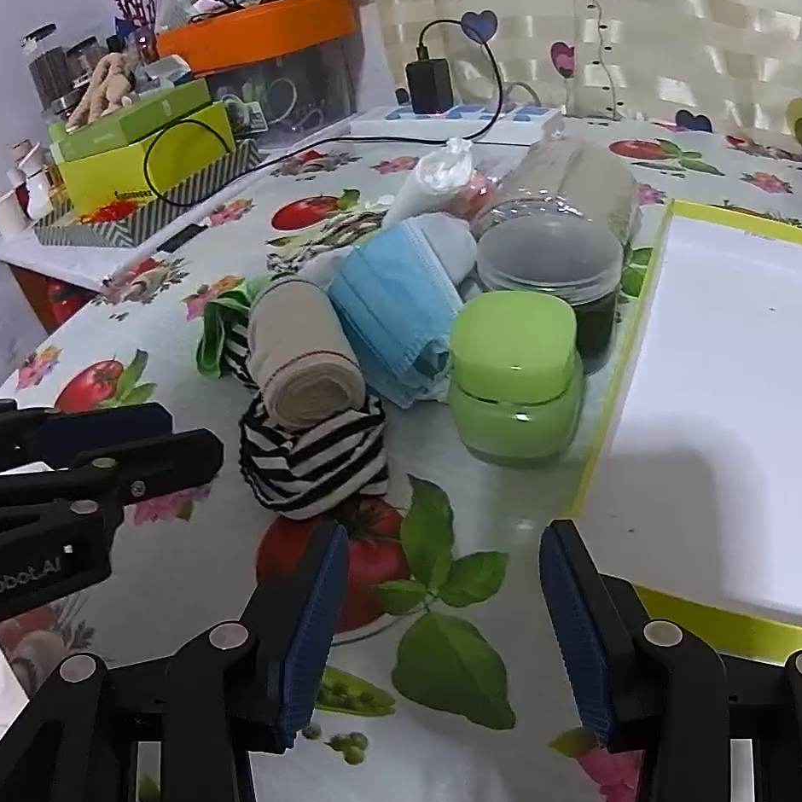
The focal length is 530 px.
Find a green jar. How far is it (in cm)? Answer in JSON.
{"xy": [516, 385], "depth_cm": 19.0}
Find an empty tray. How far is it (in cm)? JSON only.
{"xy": [768, 427], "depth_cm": 21.7}
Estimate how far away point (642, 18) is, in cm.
44.1
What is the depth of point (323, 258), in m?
0.303
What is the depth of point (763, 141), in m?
0.484
